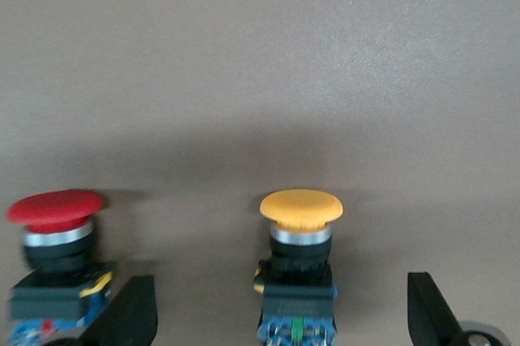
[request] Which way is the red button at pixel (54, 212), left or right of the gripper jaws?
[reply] Left
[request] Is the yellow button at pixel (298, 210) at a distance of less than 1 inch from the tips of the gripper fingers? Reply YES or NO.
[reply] NO
